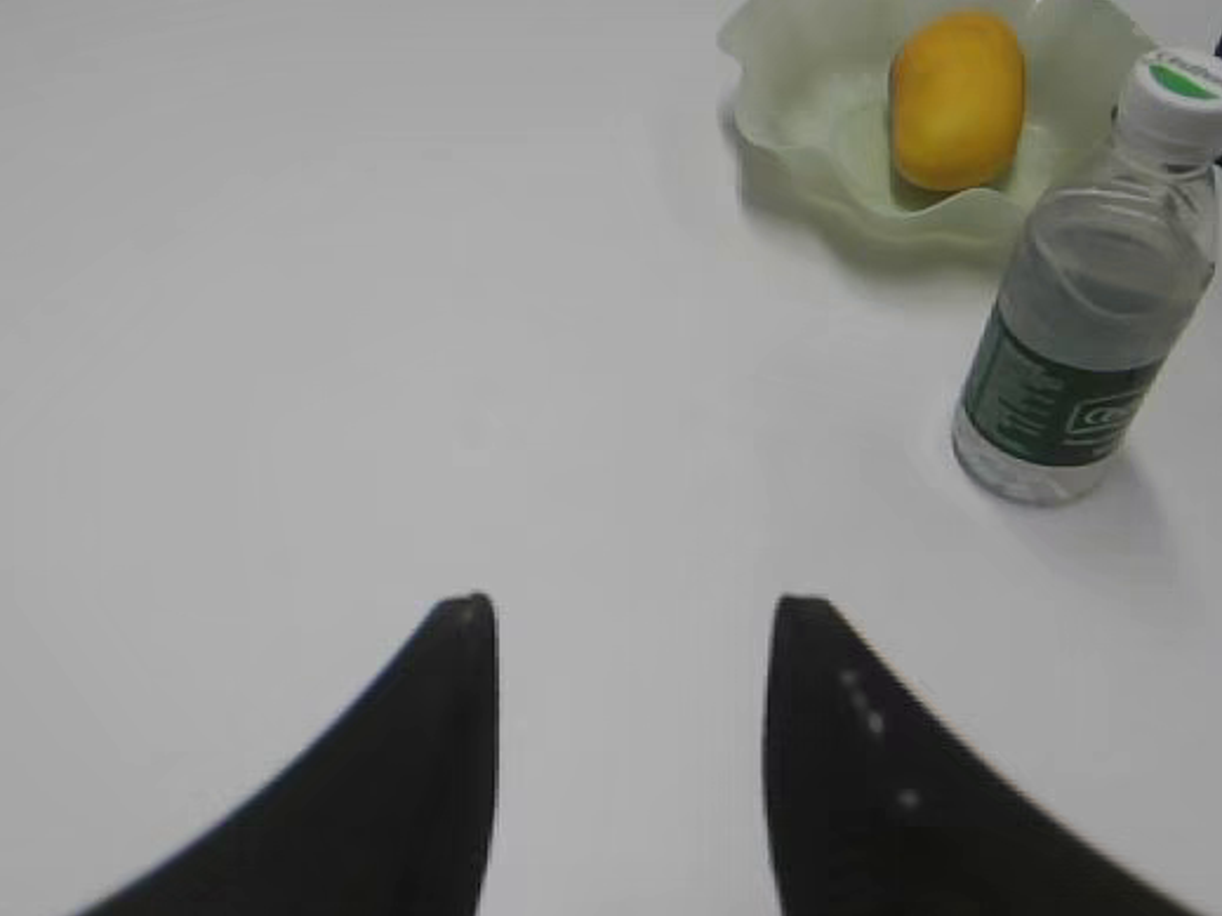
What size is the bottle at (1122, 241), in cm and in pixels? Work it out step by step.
Real size: about 16.7 cm
Opposite edges: (989, 489), (1221, 60)
Apparent size = sqrt((1221 - 989)^2 + (489 - 60)^2) = 488 px
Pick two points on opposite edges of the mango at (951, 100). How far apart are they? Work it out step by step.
Real size: about 6.0 cm
Opposite edges: (891, 100), (1025, 100)
Apparent size = 1025 - 891 = 134 px
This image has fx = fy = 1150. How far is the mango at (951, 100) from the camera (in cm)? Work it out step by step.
Depth = focal length * real size / apparent size = 1150 * 6.0 / 134 = 51.5 cm
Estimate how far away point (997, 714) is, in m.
0.374
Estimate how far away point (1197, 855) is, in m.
0.346
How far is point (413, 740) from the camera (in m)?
0.088
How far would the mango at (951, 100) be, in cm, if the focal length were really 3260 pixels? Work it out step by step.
Depth = focal length * real size / apparent size = 3260 * 6.0 / 134 = 146.0 cm
